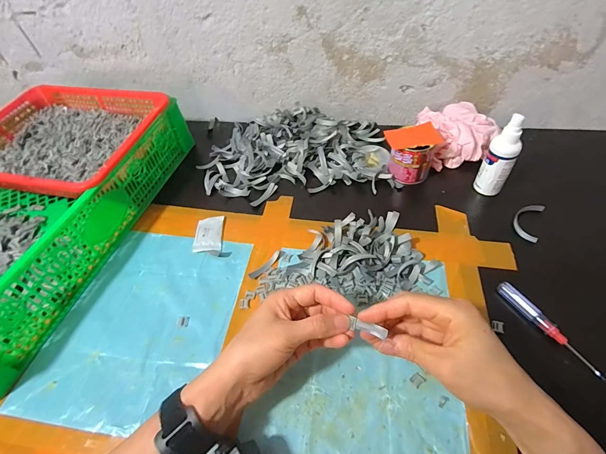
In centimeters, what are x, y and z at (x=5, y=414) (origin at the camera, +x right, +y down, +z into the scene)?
(-31.3, 19.6, 36.2)

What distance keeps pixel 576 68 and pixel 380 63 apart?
312mm

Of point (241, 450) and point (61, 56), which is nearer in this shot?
point (241, 450)

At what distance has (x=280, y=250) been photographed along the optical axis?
0.456 m

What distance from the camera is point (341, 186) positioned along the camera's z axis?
1.741 ft

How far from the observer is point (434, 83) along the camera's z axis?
547mm

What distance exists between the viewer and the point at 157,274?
0.452 metres

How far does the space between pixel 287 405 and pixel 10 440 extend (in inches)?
11.06

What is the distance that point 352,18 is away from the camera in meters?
0.491

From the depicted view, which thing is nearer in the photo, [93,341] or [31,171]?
[93,341]

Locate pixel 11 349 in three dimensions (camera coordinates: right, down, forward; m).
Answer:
(-0.329, 0.136, 0.384)

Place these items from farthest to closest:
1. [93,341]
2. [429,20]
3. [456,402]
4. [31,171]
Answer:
[31,171], [429,20], [93,341], [456,402]

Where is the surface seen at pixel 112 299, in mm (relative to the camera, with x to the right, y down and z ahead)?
(-249, 94, 436)

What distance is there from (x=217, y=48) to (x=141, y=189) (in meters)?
0.286

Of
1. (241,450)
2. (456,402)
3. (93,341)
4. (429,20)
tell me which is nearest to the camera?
(241,450)

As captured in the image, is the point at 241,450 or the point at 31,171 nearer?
the point at 241,450

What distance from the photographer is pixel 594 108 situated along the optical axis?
1.738 ft

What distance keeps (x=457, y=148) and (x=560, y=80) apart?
0.690 feet

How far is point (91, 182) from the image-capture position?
0.432 m

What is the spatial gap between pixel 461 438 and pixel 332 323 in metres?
0.167

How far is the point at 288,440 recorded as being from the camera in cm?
32.5

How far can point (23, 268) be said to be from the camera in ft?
1.212

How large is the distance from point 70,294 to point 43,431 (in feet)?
0.521
